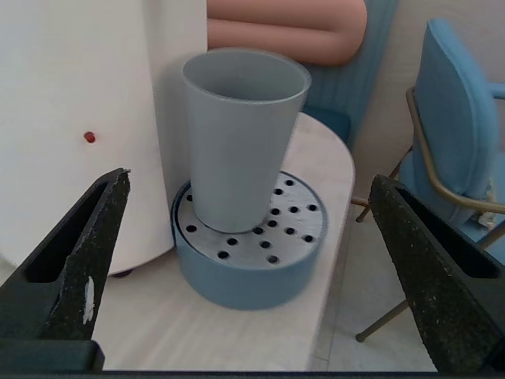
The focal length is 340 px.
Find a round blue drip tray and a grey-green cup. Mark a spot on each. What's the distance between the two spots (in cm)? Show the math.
Round blue drip tray: pixel (249, 253), depth ≈ 25.5 cm
Grey-green cup: pixel (236, 142), depth ≈ 21.3 cm
Difference across the image ≈ 7.7 cm
Depth difference = 25.5 - 21.3 = 4.2 cm
Total distance = √(difference across the image² + depth difference²) = √(7.7² + 4.2²) = 8.8 cm
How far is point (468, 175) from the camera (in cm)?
61.3
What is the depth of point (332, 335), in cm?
101.3
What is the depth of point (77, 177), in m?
0.228
